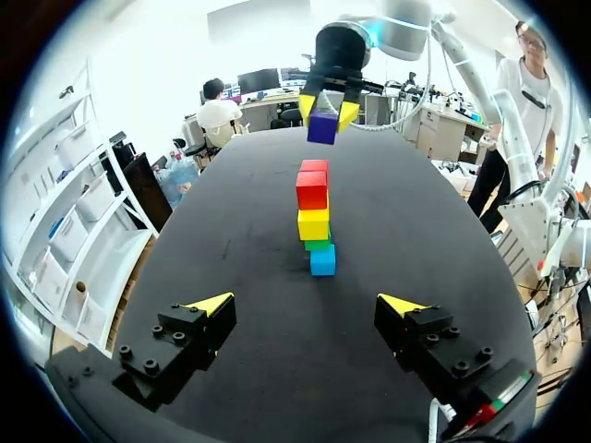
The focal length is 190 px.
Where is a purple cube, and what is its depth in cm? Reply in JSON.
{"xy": [323, 124], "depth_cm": 18.6}
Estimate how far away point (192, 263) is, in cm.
27.5
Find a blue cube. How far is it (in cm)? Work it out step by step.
Pixel: (323, 260)
Edges: (310, 260), (335, 260)
Span in the image = 335 - 310 = 25 px
Actual span: about 3.0 cm
Depth = focal length * actual span / span in the image = 190 * 3.0 / 25 = 22.8 cm
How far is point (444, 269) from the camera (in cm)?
22.9
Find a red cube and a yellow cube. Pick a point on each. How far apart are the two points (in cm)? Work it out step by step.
Red cube: at (310, 185), depth: about 18.9 cm
Yellow cube: at (312, 221), depth: about 19.6 cm
Offset across the image: about 3.6 cm
Depth offset = 19.6 - 18.9 = 0.7 cm
Distance = sqrt(offset across the image^2 + depth offset^2) = sqrt(3.6^2 + 0.7^2) = 3.7 cm
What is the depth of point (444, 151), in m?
1.55
